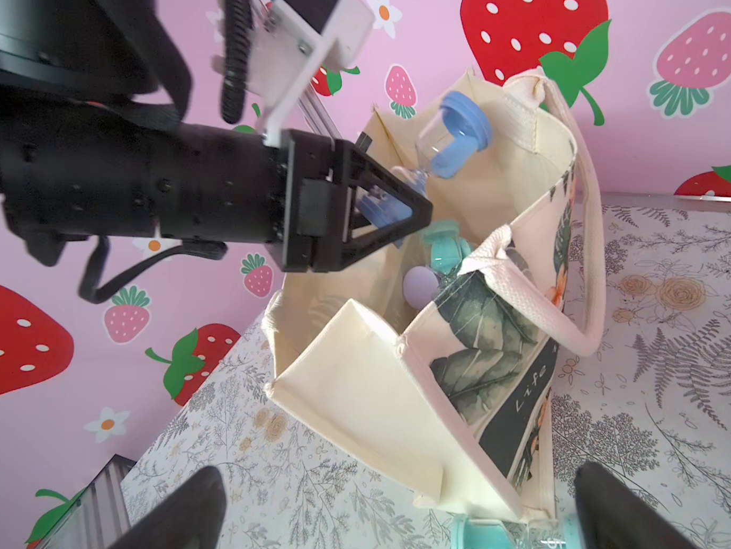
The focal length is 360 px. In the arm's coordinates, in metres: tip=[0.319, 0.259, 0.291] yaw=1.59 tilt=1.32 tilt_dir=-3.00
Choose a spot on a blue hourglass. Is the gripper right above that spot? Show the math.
Blue hourglass: pixel (454, 138)
Where the gripper would land: below the image
Gap right in the image ≈ 0.035 m
Gap up in the image ≈ 0.221 m
Image right, in the arm's axes = (cos(yaw), sin(yaw)) = (cos(1.59), sin(1.59)) = (-0.019, 1.000)
Image up, in the arm's axes = (-sin(yaw), cos(yaw)) = (-1.000, -0.019)
Move = gap right × image right + gap up × image up = 0.035 × (-0.019, 1.000) + 0.221 × (-1.000, -0.019) = (-0.222, 0.031) m
Target = tip + move = (0.319, 0.259) + (-0.222, 0.031) = (0.097, 0.290) m
Length of the move = √((-0.222)² + 0.031²) = 0.224 m
Lined up (within 0.02 m)? 0.224 ≥ 0.02, so no
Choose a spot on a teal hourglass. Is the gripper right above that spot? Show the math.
Teal hourglass: pixel (512, 548)
Where the gripper would land: below the image
Gap right in the image ≈ -0.021 m
Gap up in the image ≈ 0.042 m
Image right, in the arm's axes = (cos(yaw), sin(yaw)) = (cos(1.59), sin(1.59)) = (-0.019, 1.000)
Image up, in the arm's axes = (-sin(yaw), cos(yaw)) = (-1.000, -0.019)
Move = gap right × image right + gap up × image up = -0.021 × (-0.019, 1.000) + 0.042 × (-1.000, -0.019) = (-0.042, -0.022) m
Target = tip + move = (0.319, 0.259) + (-0.042, -0.022) = (0.277, 0.237) m
Length of the move = √((-0.042)² + (-0.022)²) = 0.047 m
Lined up (within 0.02 m)? 0.047 ≥ 0.02, so no
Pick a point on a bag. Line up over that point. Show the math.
Bag: pixel (351, 392)
Where the gripper would land: below the image
Gap right in the image ≈ -0.069 m
Gap up in the image ≈ 0.086 m
Image right, in the arm's axes = (cos(yaw), sin(yaw)) = (cos(1.59), sin(1.59)) = (-0.019, 1.000)
Image up, in the arm's axes = (-sin(yaw), cos(yaw)) = (-1.000, -0.019)
Move = gap right × image right + gap up × image up = -0.069 × (-0.019, 1.000) + 0.086 × (-1.000, -0.019) = (-0.085, -0.071) m
Target = tip + move = (0.319, 0.259) + (-0.085, -0.071) = (0.234, 0.188) m
Length of the move = √((-0.085)² + (-0.071)²) = 0.111 m
Lined up to begin with (within 0.02 m)? 0.111 ≥ 0.02, so no
